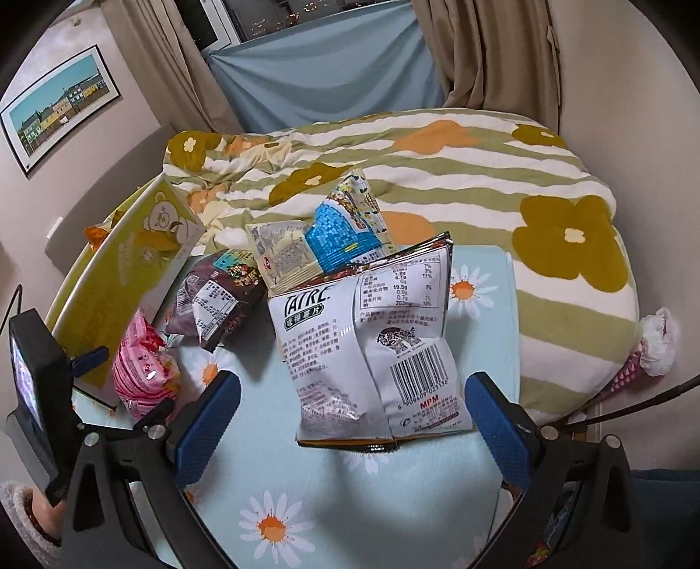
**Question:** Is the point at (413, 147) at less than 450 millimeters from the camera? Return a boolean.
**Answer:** False

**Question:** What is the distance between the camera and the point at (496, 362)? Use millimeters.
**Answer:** About 162 millimeters

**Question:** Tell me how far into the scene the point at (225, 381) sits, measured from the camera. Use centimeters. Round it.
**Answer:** About 9 centimeters

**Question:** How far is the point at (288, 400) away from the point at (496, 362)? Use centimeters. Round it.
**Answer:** About 15 centimeters

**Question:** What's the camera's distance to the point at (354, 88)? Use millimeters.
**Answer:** About 1083 millimeters

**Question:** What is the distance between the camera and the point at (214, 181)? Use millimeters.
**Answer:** About 986 millimeters

